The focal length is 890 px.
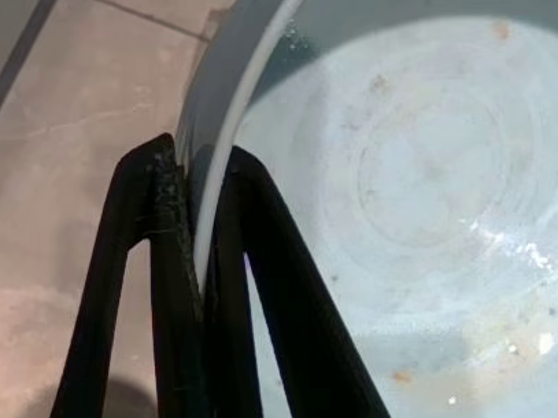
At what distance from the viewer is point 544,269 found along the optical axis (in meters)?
0.21

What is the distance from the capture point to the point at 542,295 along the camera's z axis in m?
0.21

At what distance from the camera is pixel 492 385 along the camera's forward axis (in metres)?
0.20

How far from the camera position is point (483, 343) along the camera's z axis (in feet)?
0.68

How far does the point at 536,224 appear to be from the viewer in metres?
0.20

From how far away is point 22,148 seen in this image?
73.2 centimetres

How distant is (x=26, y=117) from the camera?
2.435 feet

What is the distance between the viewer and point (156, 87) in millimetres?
776

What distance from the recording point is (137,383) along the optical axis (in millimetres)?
687
